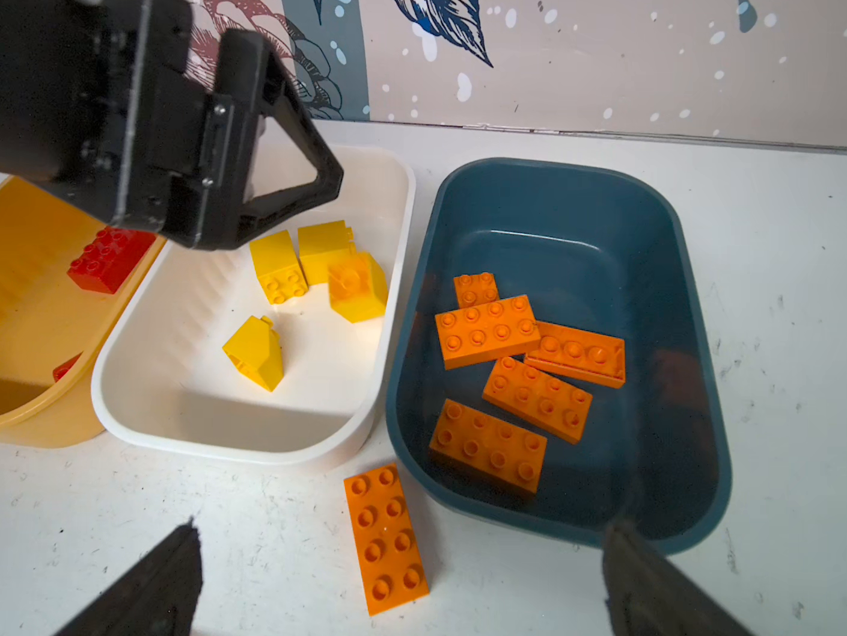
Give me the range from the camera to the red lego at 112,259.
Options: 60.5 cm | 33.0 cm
33.0 cm
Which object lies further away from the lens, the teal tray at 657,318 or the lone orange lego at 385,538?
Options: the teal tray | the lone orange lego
the teal tray
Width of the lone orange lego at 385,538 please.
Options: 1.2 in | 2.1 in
1.2 in
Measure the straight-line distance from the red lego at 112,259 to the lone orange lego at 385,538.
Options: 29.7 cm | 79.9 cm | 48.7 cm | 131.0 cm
29.7 cm
